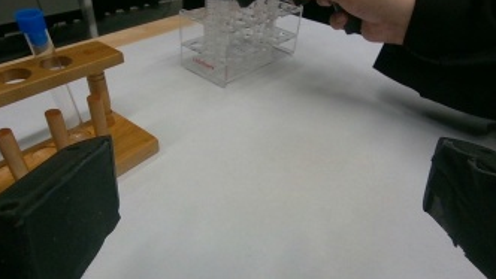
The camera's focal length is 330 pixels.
The length of the blue cap at (30, 18) is about 0.023 meters.
